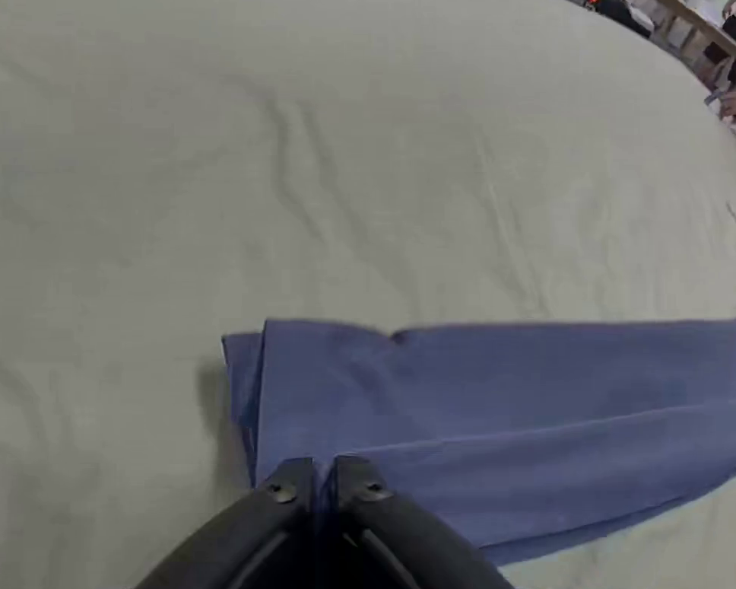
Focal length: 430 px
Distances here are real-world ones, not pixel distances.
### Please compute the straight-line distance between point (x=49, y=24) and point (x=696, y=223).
Roughly 706 mm

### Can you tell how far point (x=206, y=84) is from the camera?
Roughly 281 mm

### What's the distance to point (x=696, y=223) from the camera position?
Roughly 403 mm

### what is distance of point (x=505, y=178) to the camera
Roughly 322 mm

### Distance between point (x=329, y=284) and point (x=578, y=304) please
Roughly 170 mm

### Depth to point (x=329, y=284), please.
Roughly 223 mm

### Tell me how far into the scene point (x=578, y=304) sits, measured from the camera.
Roughly 273 mm

